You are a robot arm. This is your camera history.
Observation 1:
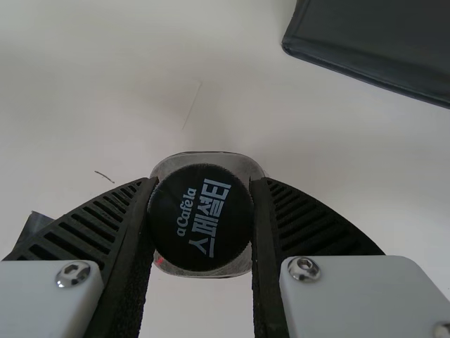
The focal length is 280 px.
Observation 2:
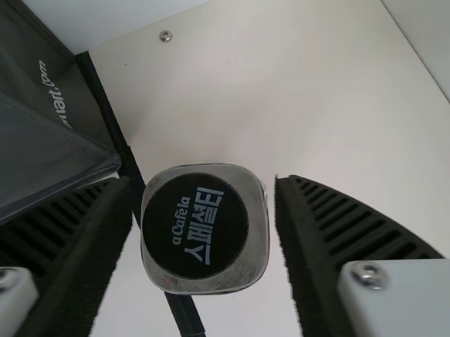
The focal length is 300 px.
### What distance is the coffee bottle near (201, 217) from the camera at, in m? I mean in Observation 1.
0.091 metres

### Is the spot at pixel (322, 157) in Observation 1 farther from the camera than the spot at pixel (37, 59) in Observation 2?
Yes

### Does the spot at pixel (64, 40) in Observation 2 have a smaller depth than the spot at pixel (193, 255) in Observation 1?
No

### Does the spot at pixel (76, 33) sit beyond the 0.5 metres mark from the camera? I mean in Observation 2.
No

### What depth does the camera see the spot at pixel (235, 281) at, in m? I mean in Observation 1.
0.251 metres

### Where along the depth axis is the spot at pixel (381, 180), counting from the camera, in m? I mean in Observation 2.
0.278 metres

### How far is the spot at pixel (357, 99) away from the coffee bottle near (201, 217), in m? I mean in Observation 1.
0.248 metres

